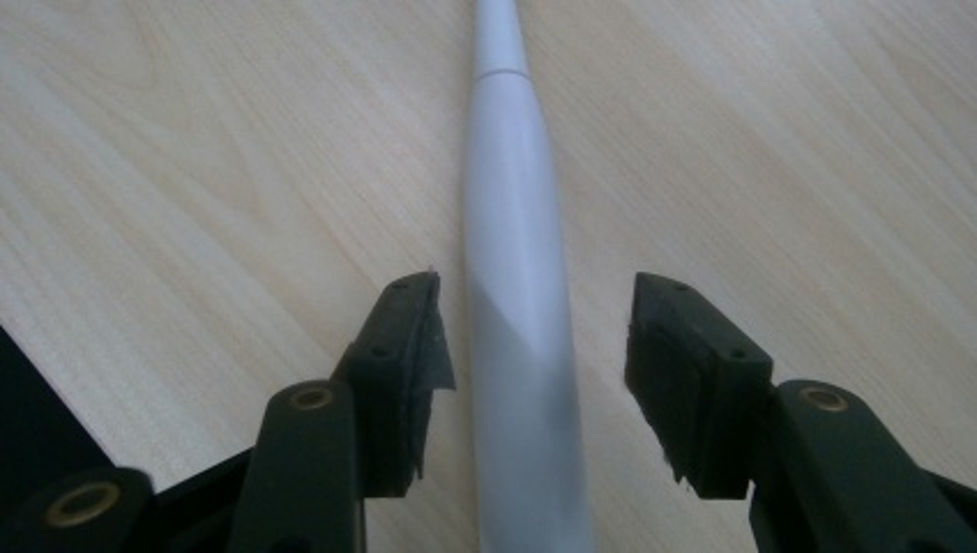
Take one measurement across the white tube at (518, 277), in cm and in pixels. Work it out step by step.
Actual span ≈ 2.4 cm
Opposite edges: (468, 283), (562, 273)
Span in pixels = √((562 − 468)² + (283 − 273)²) = 95 px
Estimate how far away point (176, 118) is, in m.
0.137
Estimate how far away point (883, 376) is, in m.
0.148
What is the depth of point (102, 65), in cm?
13.7
